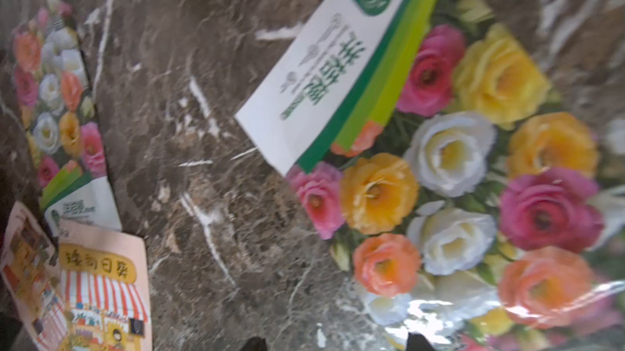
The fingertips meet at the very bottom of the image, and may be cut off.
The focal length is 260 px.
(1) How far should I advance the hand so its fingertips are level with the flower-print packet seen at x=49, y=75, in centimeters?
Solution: That'd be 17 cm.
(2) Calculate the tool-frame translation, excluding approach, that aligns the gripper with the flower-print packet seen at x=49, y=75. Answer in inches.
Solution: The alignment correction needed for the flower-print packet seen at x=49, y=75 in the gripper frame is 9 in to the left and 3 in up.
